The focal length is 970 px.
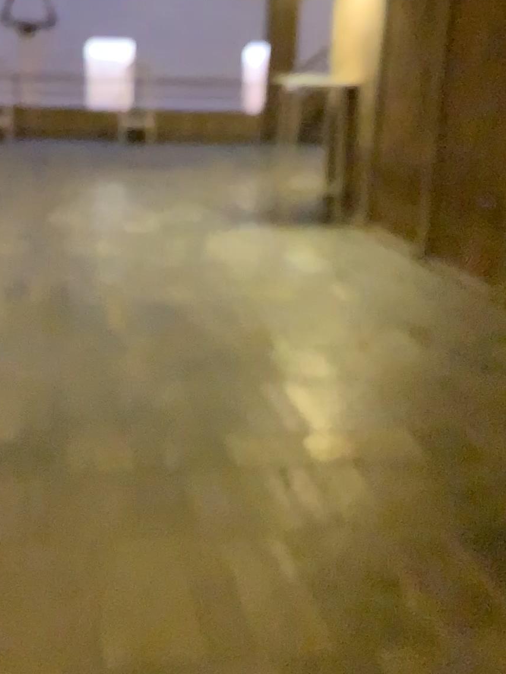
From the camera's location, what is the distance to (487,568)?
275cm

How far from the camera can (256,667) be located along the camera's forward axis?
224 centimetres

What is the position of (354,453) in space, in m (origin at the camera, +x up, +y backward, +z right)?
(-0.41, -3.48, 0.36)

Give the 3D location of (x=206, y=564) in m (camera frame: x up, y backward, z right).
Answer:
(-0.62, -2.66, -0.13)

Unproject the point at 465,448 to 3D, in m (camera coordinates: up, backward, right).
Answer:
(-0.41, -3.58, 0.77)

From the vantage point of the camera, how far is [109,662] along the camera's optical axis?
2211 millimetres

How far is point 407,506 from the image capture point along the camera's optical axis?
3092 millimetres

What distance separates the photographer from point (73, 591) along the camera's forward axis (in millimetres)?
2486

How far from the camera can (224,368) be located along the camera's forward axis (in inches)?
171

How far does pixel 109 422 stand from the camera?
12.0 feet

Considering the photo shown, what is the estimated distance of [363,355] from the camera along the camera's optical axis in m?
4.65

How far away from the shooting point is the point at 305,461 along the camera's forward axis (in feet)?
11.1
